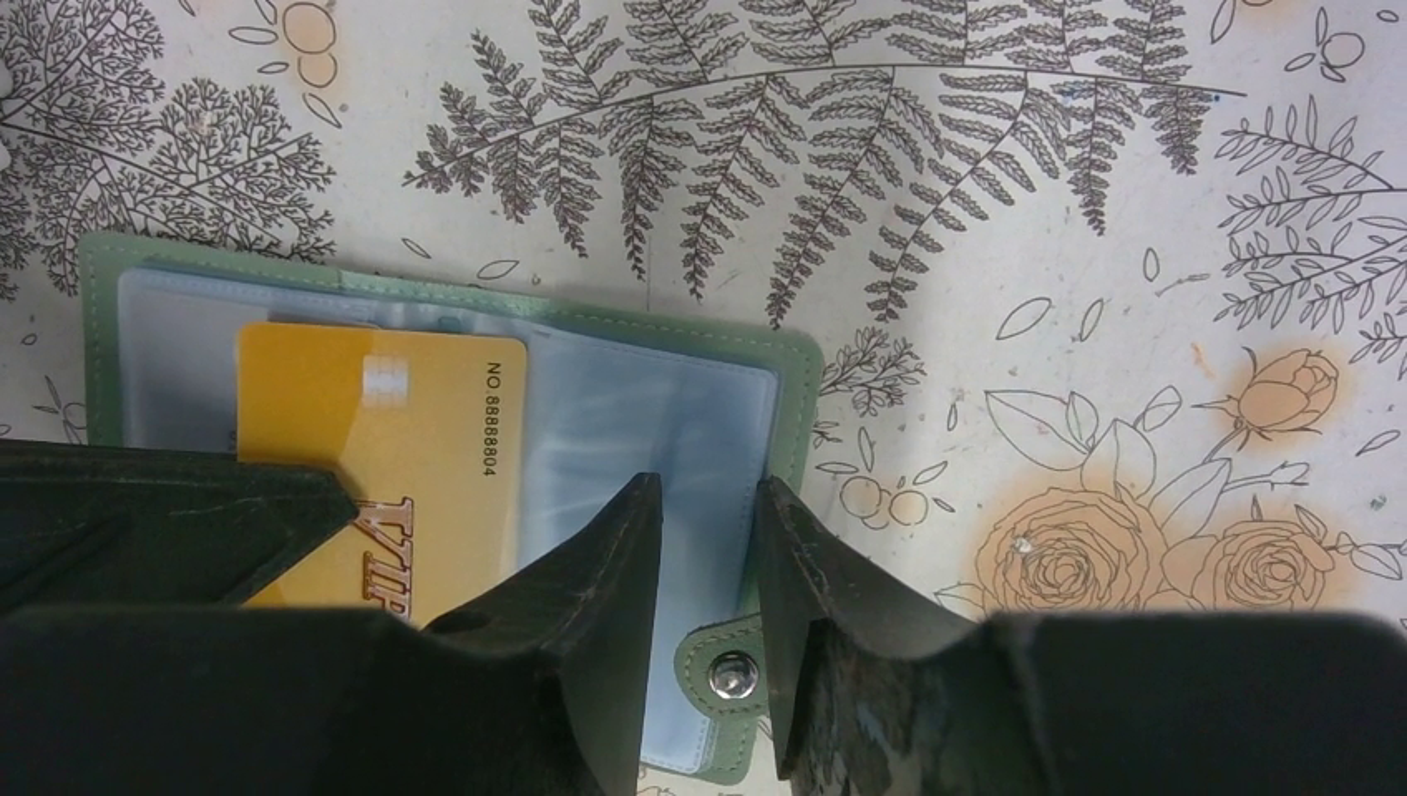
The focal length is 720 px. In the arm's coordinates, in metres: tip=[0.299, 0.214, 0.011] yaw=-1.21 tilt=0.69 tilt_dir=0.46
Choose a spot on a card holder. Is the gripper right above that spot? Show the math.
Card holder: at (676, 398)
Where the gripper would land: (709, 484)
Error right in the picture: about -0.007 m
Error up in the picture: about 0.019 m
Picture right, in the arm's axes = (cos(yaw), sin(yaw)) = (cos(-1.21), sin(-1.21)) = (0.353, -0.936)
Picture up, in the arm's axes = (-sin(yaw), cos(yaw)) = (0.936, 0.353)
Move = error right * picture right + error up * picture up = -0.007 * (0.353, -0.936) + 0.019 * (0.936, 0.353) = (0.015, 0.013) m
Goal = tip + move = (0.299, 0.214) + (0.015, 0.013) = (0.314, 0.227) m
Length of the move = sqrt(0.015^2 + 0.013^2) = 0.01985 m
Lined up (within 0.02 m)? 0.01985 < 0.02, so yes
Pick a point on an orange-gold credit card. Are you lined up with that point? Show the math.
Orange-gold credit card: at (379, 405)
Where the gripper would land: (709, 484)
Error right in the picture: about -0.067 m
Error up in the picture: about 0.019 m
Picture right, in the arm's axes = (cos(yaw), sin(yaw)) = (cos(-1.21), sin(-1.21)) = (0.353, -0.936)
Picture up, in the arm's axes = (-sin(yaw), cos(yaw)) = (0.936, 0.353)
Move = error right * picture right + error up * picture up = -0.067 * (0.353, -0.936) + 0.019 * (0.936, 0.353) = (-0.006, 0.069) m
Goal = tip + move = (0.299, 0.214) + (-0.006, 0.069) = (0.293, 0.283) m
Length of the move = sqrt((-0.006)^2 + 0.069^2) = 0.069 m
Lined up (within 0.02 m)? 0.069 >= 0.02, so no
